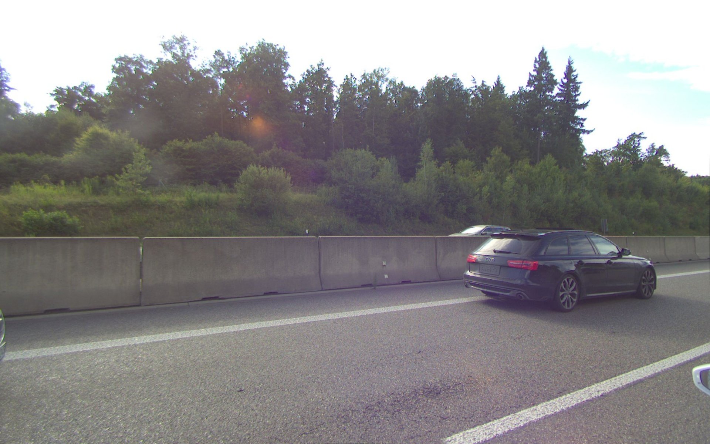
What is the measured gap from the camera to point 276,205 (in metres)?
29.8

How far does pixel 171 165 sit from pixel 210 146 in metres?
5.42

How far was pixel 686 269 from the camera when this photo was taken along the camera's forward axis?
1293 centimetres

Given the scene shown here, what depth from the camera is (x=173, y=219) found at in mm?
26497

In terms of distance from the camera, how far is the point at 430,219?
126 ft

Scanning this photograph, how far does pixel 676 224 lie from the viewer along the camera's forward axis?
7070 cm

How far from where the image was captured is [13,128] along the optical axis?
44435 millimetres

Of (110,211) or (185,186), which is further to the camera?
(185,186)

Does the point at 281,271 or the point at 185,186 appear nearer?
the point at 281,271

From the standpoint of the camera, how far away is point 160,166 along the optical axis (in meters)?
35.3

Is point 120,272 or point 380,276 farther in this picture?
point 380,276

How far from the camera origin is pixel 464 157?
5493cm

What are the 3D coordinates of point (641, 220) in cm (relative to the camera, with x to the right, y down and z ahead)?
(4866, -63, 6248)

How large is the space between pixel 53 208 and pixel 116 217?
3.81 m

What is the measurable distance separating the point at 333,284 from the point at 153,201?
24.1m

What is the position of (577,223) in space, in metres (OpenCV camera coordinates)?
(31.19, -0.20, 51.64)

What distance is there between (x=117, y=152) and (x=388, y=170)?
24.8 meters

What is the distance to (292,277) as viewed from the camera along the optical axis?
7913mm

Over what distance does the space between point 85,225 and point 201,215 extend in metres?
6.98

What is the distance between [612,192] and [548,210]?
1424 inches

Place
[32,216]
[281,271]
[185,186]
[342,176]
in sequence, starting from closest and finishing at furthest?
[281,271], [32,216], [185,186], [342,176]

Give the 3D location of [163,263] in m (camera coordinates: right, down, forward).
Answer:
(-3.61, 0.69, 6.77)

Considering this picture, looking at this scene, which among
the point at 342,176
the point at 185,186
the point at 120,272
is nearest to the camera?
the point at 120,272
